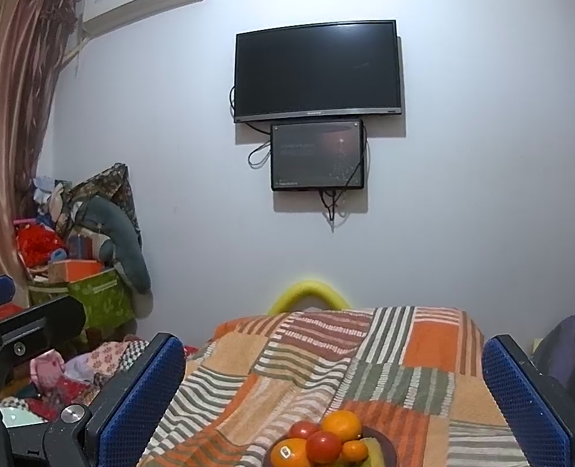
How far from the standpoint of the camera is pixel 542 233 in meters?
1.290

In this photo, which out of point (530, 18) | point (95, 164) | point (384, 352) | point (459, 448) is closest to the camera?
point (459, 448)

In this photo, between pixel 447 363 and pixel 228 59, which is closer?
pixel 447 363

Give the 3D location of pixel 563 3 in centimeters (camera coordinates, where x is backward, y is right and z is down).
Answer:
(-108.6, 132.0, -118.2)

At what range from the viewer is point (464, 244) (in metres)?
1.395

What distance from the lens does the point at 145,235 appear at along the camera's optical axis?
1774mm

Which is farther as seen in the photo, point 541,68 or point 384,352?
point 541,68

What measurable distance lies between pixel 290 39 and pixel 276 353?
4.250ft

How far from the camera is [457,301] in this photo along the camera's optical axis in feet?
4.694

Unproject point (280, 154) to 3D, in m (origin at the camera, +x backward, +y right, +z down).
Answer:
(-1.467, -0.035, -0.330)

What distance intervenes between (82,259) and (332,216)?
1209 millimetres

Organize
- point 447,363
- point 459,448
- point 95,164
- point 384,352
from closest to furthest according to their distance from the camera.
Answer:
point 459,448
point 447,363
point 384,352
point 95,164

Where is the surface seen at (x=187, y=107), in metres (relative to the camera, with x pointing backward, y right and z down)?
(-1.636, -0.505, -0.618)

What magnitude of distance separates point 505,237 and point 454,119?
22.13 inches

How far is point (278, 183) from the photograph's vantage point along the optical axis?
58.45 inches

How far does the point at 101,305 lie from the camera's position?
1.542m

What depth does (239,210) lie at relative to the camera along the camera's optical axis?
5.345 feet

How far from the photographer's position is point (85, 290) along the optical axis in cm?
145.8

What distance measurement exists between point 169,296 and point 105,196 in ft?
2.044

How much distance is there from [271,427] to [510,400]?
1.704 ft

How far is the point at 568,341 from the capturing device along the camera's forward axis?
110.2 centimetres

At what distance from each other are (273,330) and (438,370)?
1.243ft
